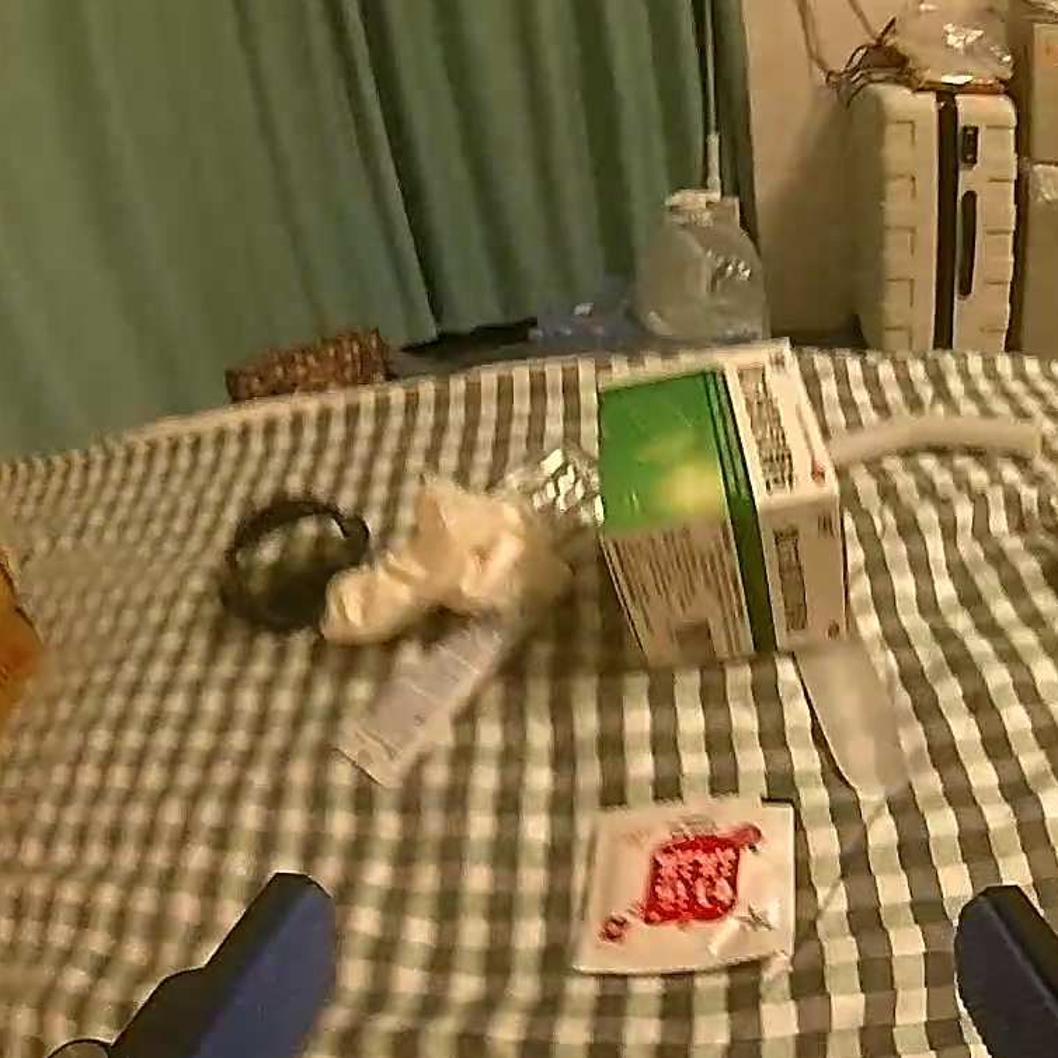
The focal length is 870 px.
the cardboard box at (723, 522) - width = 7.5cm.
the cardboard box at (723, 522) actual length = 11.2cm.
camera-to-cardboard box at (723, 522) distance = 26.5cm.
